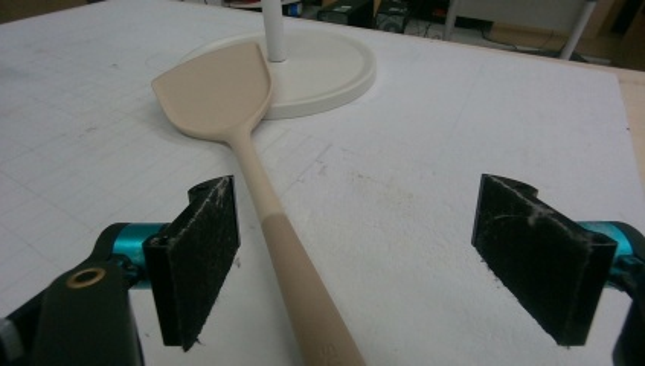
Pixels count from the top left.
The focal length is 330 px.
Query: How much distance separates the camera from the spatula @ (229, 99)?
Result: I'd say 27.2 centimeters.
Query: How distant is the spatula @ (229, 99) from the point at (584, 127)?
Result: It comes to 28.6 centimeters.
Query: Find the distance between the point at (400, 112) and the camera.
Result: That's 28.4 centimeters.
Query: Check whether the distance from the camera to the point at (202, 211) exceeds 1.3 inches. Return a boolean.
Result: true
